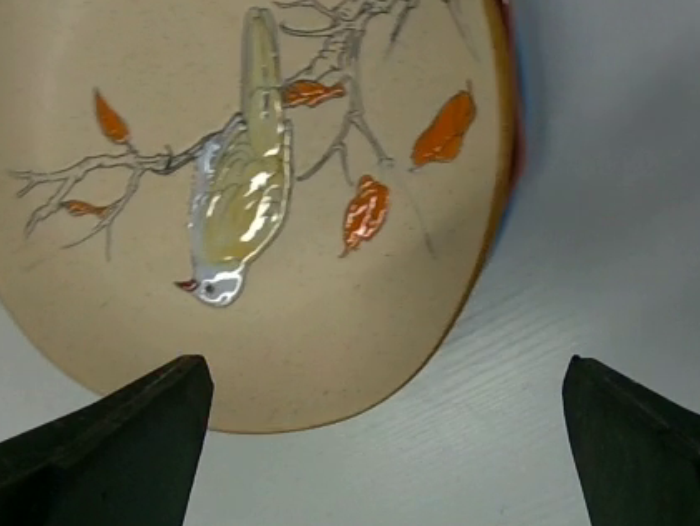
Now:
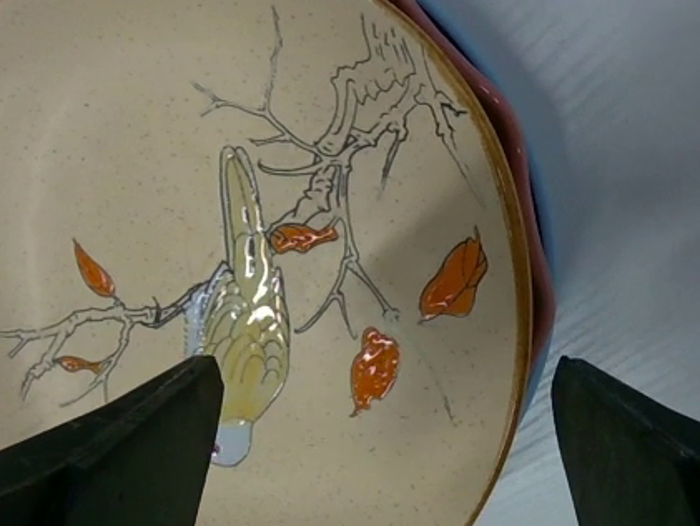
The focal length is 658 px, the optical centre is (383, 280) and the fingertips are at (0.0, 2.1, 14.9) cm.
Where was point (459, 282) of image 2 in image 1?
[449, 131]
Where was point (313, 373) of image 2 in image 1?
[309, 217]
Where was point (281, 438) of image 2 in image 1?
[274, 279]
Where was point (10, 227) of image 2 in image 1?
[36, 71]
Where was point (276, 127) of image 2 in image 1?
out of view
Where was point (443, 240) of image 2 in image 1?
[438, 95]
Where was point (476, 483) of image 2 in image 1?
[450, 306]
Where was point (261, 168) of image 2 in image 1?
[283, 29]
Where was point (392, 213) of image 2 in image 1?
[396, 73]
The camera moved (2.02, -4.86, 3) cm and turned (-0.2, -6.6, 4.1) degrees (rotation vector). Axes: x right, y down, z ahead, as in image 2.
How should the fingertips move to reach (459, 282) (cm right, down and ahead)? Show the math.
Same point in image 1: (449, 131)
Lens distortion: small
With the camera's turn undone = (449, 131) rotated by (0.2, 6.6, -4.1) degrees = (516, 119)
Parallax in y = 119 − 282 = -163 px
Pixels from centre = 119 − 280 = -161 px
Depth = (focal length × move down − pixels from centre × move ahead) ÷ parallax = (658 × (-4.86) − (-161) × 3) ÷ (-163) = (-3197.88 − (-483)) ÷ (-163) = -2714.88 ÷ (-163) = 16.7 cm
Right of the camera = (x − centre x) × depth ÷ focal length = (459 − 383) × 16.7 ÷ 658 = 1.9 cm
Down from the camera = (y − centre y) × depth ÷ focal length = (282 − 280) × 16.7 ÷ 658 = 0.1 cm
From the fingertips = (right, down, depth) − fingertips = (1.9, 0.1, 16.7) − (0.0, 2.1, 14.9) = (1.9, -2.0, 1.8) cm
Between the fingers? no
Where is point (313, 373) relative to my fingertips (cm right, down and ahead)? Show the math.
Same point in image 1: (309, 217)
Lens distortion: small
With the camera's turn undone = (309, 217) rotated by (0.2, 6.6, -4.1) degrees = (381, 218)
Parallax in y = 218 − 373 = -155 px
Pixels from centre = 218 − 280 = -62 px
Depth = (focal length × move down − pixels from centre × move ahead) ÷ parallax = (658 × (-4.86) − (-62) × 3) ÷ (-155) = (-3197.88 − (-186)) ÷ (-155) = -3011.88 ÷ (-155) = 19.4 cm
Right of the camera = (x − centre x) × depth ÷ focal length = (313 − 383) × 19.4 ÷ 658 = -2.1 cm
Down from the camera = (y − centre y) × depth ÷ focal length = (373 − 280) × 19.4 ÷ 658 = 2.7 cm
From the fingertips = (right, down, depth) − fingertips = (-2.1, 2.7, 19.4) − (0.0, 2.1, 14.9) = (-2.1, 0.6, 4.5) cm
Between the fingers? no
